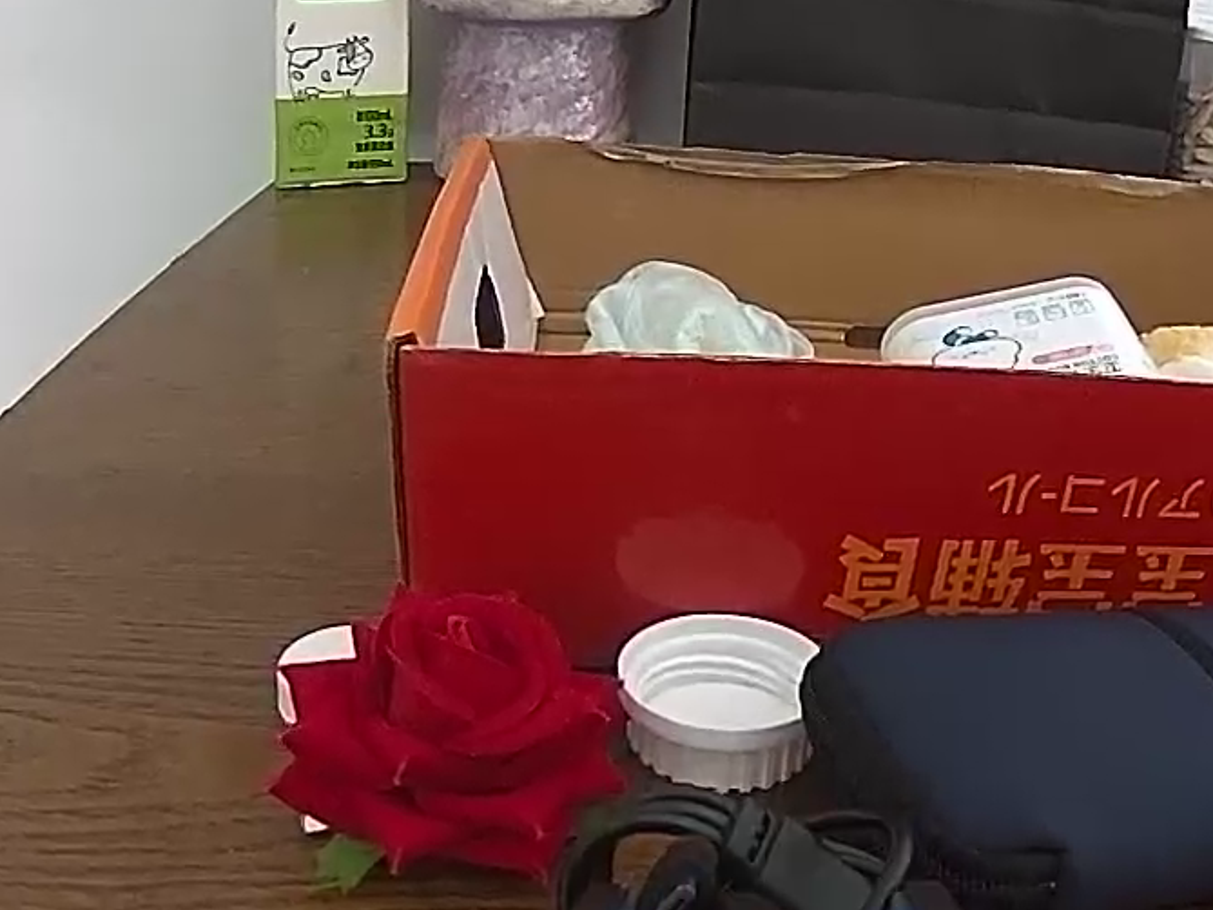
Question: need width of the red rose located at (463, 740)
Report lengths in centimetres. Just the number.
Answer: 5.4

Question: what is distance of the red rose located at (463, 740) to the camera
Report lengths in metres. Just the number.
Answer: 0.215

